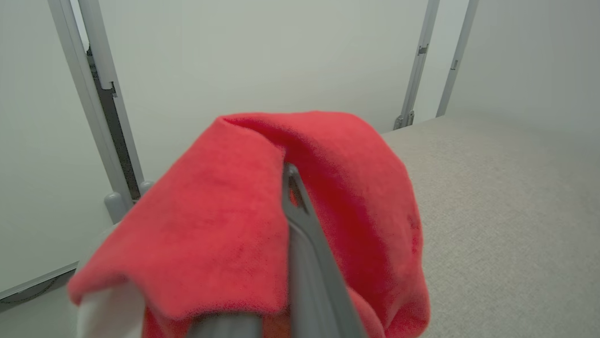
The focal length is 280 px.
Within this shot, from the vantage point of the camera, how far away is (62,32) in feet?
1.462

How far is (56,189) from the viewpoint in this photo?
55.7 centimetres

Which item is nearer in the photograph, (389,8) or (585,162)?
(585,162)

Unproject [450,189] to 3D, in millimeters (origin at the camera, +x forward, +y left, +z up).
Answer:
(500, -260, -34)

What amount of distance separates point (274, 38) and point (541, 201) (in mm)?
650

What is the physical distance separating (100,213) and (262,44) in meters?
0.578

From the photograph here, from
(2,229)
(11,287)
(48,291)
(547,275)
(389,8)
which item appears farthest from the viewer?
(389,8)

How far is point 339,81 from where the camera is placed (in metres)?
0.902

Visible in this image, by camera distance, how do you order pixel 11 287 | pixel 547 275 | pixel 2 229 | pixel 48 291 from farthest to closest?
pixel 48 291, pixel 11 287, pixel 2 229, pixel 547 275

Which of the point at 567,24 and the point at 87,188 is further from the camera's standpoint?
the point at 567,24

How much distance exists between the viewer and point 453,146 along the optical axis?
2.129ft

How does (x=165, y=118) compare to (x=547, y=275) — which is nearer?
(x=547, y=275)

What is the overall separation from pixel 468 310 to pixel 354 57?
76.4 cm

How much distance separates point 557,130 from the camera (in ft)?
2.643

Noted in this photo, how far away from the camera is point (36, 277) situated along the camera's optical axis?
0.613 meters

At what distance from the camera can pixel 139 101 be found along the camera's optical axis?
0.582 m

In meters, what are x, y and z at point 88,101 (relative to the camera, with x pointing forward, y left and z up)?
(0.523, 0.429, 0.137)

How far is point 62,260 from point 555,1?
1.422 m

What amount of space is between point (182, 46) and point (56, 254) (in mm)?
577

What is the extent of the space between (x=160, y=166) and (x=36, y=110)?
276 millimetres

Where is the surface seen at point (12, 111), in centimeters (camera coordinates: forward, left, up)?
(44.9, 52.5, 10.3)

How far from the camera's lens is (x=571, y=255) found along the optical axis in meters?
0.404

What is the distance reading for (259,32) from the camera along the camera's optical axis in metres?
0.665
